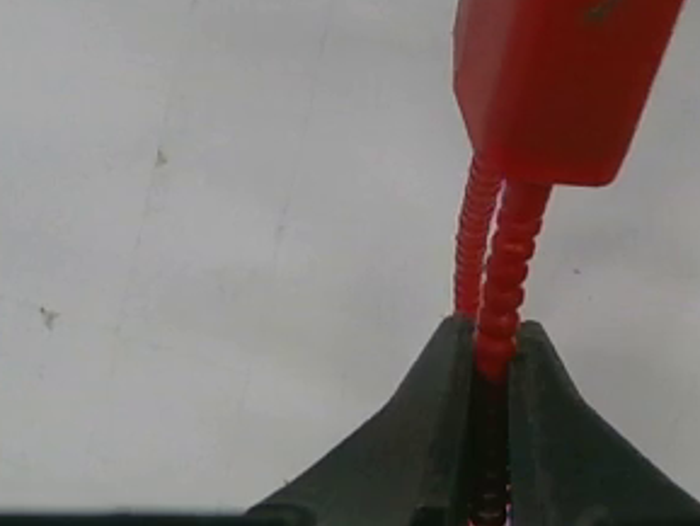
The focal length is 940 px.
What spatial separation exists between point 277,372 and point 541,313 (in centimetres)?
7.7

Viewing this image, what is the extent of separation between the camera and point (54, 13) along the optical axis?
1.027ft

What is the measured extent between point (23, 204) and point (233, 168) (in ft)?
0.26

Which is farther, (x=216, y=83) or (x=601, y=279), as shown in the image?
(x=216, y=83)

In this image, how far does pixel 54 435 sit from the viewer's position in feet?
0.99

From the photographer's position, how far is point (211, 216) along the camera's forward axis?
27.7 centimetres

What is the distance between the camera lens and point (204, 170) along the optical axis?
0.918 ft

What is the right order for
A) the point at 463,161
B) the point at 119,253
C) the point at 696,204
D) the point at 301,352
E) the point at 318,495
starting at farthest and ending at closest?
1. the point at 119,253
2. the point at 301,352
3. the point at 463,161
4. the point at 696,204
5. the point at 318,495

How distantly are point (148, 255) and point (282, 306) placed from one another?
48 millimetres

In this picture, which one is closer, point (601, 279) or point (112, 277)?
point (601, 279)

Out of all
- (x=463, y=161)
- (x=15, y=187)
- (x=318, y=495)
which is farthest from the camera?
(x=15, y=187)

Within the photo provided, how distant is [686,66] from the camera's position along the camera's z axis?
212 millimetres

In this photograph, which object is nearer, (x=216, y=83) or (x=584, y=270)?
(x=584, y=270)

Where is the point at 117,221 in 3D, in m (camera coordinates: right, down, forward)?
(-0.068, -0.013, 0.294)

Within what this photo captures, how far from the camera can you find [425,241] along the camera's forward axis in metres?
0.24

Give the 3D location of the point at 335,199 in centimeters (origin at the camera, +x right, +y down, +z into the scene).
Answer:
(-0.3, -1.7, 25.7)

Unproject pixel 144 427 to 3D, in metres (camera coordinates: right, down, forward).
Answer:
(-0.057, 0.047, 0.285)

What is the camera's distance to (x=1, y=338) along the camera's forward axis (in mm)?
314

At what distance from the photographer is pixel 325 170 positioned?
26.0 cm

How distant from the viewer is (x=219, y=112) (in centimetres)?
27.9

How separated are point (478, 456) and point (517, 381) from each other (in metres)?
0.01

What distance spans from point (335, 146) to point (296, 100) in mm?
19

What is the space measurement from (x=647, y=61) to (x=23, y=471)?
0.861ft
